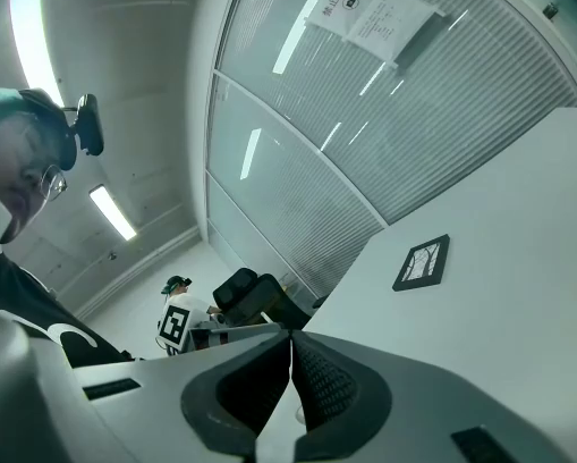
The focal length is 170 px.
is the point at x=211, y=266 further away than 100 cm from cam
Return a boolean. true
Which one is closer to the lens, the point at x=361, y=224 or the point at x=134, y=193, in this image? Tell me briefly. That's the point at x=361, y=224.
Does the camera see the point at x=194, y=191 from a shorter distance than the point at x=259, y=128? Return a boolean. false
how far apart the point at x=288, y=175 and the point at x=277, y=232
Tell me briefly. I'd say 59 cm.
